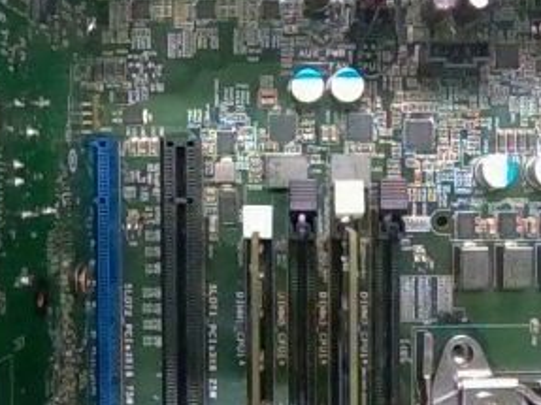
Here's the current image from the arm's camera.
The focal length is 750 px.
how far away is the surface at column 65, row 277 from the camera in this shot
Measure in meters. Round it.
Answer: 0.15
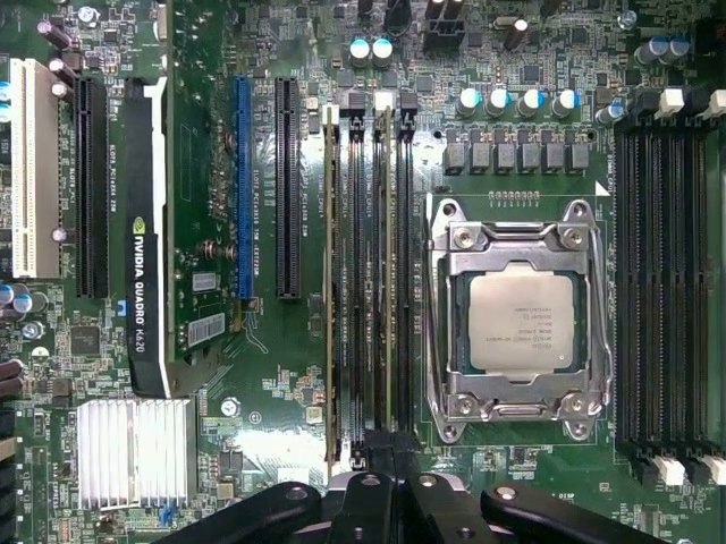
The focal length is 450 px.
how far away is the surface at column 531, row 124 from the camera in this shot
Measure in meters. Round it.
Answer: 0.19
